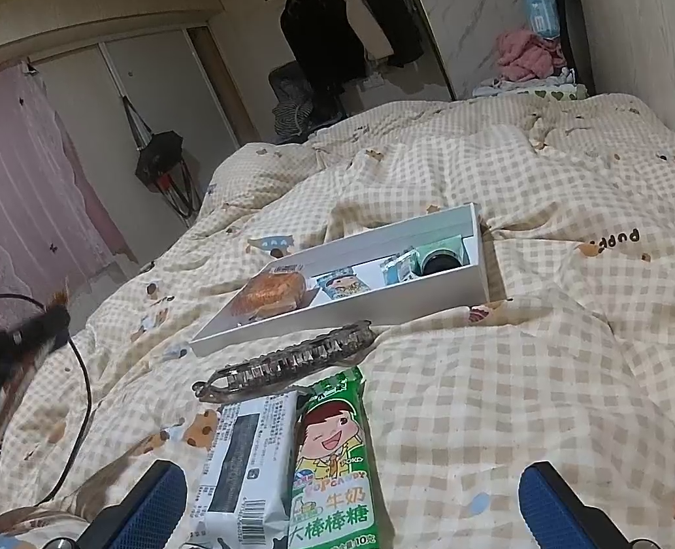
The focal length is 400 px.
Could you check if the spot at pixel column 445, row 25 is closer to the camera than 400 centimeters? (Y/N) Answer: Y
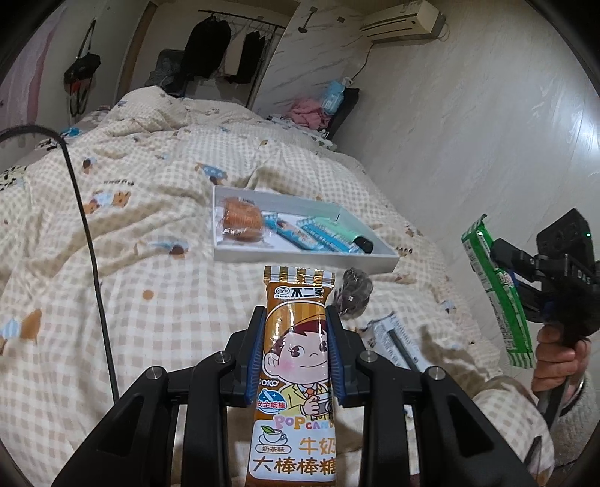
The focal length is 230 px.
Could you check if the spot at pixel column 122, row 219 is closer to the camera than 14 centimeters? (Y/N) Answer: N
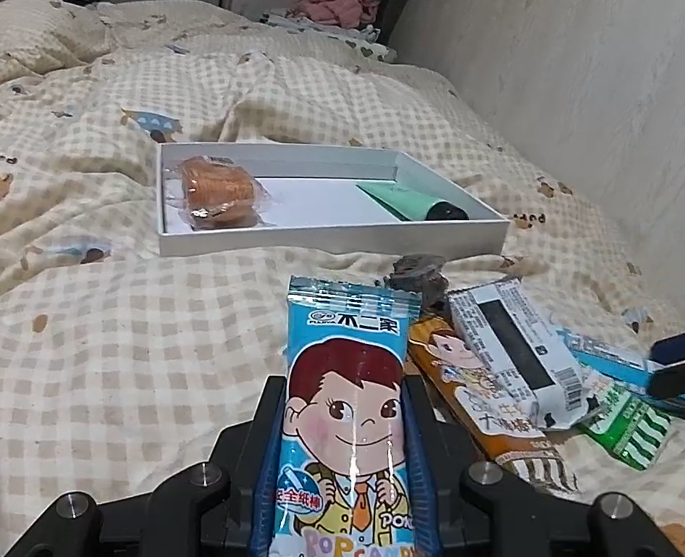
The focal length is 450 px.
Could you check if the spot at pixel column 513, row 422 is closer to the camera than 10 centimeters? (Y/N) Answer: N
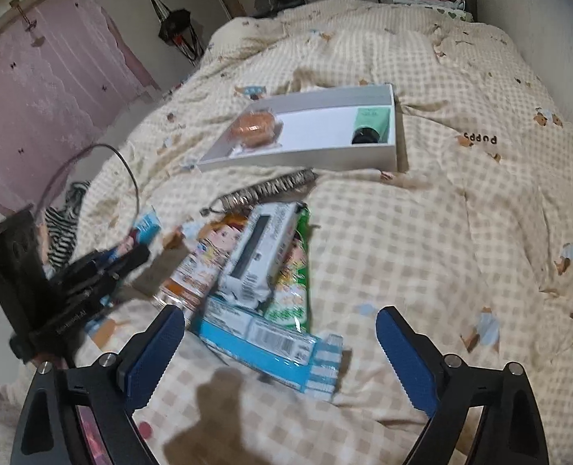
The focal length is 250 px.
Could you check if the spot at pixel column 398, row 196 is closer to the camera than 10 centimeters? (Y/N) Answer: N
